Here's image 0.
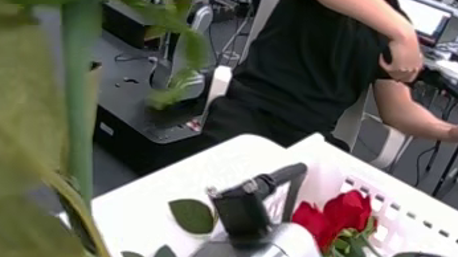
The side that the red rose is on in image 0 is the right.
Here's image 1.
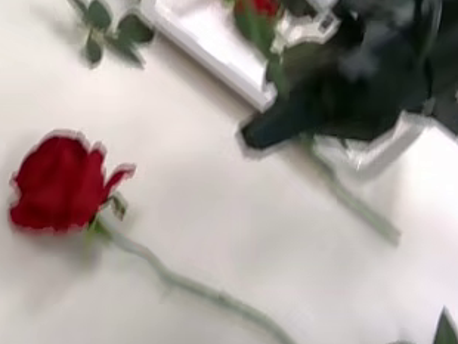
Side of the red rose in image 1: left.
